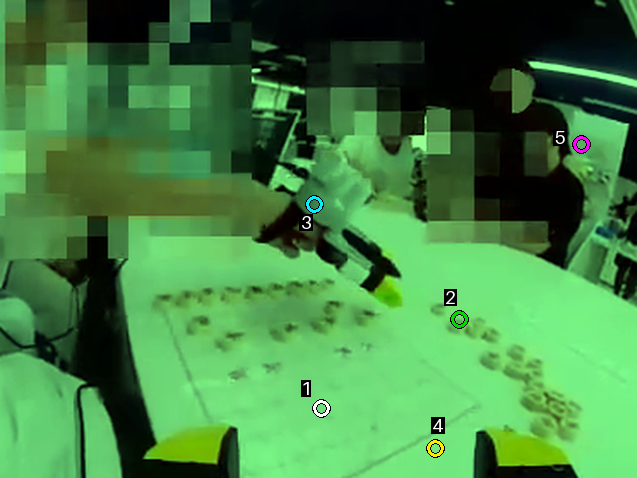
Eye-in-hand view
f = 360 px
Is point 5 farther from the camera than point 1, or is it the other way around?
Point 5.
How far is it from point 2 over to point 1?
11.9 inches.
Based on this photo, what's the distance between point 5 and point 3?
171.4 inches.
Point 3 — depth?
15.7 inches.
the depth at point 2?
19.9 inches.
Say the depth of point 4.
10.1 inches.
